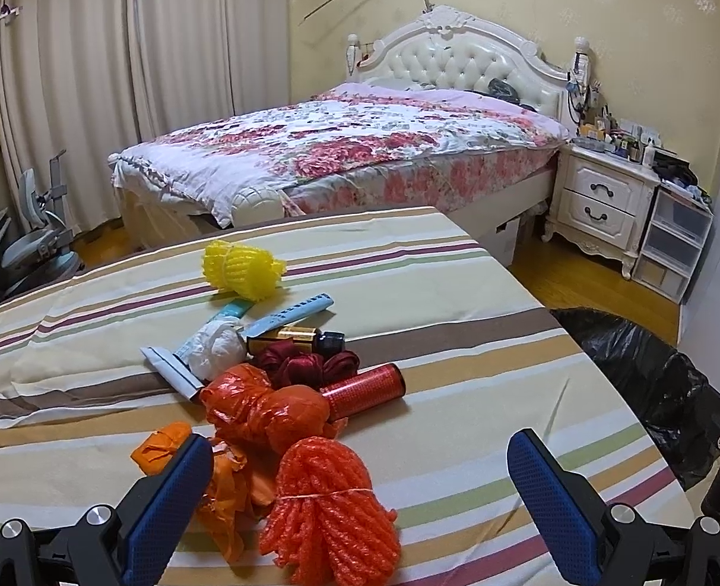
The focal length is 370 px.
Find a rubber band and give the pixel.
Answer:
(336, 495)

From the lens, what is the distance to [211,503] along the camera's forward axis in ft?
0.448

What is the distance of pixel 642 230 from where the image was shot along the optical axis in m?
1.362

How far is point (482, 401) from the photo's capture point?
0.222 metres

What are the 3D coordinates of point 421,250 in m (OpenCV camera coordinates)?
(0.066, -0.046, 0.388)

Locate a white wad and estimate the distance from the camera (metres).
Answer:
(218, 347), 0.230 metres

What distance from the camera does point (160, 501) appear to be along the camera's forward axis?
6.8cm

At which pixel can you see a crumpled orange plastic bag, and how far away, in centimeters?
(265, 410), 16.9 centimeters

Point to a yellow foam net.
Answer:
(241, 264)

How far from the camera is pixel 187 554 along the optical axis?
14.0 cm

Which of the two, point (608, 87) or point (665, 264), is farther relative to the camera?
point (608, 87)

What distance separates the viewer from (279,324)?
10.12 inches

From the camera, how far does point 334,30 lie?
2.608 meters

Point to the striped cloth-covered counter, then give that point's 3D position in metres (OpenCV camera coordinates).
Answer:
(473, 294), at (0.103, 0.000, 0.321)

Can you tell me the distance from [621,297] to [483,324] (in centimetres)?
156.9

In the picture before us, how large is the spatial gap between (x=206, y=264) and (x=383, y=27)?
2908 millimetres

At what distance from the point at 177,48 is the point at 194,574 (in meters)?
3.100

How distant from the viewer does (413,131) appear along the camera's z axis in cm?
101.6

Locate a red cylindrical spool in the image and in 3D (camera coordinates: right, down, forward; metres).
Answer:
[366, 392], at (0.004, 0.059, 0.211)

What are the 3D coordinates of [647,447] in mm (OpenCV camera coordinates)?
(197, 97, 173)

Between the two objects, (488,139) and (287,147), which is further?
(488,139)

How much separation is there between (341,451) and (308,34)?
361.7 centimetres

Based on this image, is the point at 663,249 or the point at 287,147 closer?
the point at 287,147
